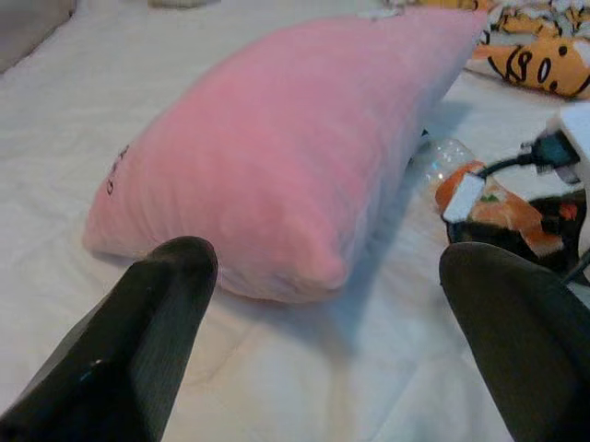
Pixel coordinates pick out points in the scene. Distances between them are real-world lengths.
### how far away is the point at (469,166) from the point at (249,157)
Around 20.6 cm

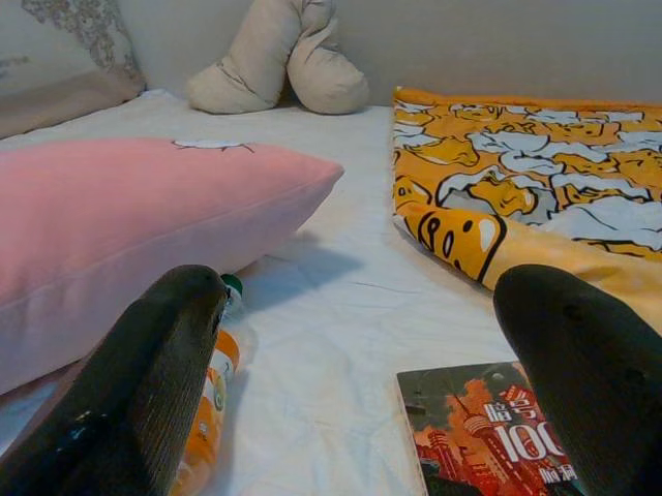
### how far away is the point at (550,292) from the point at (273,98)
Around 109.5 cm

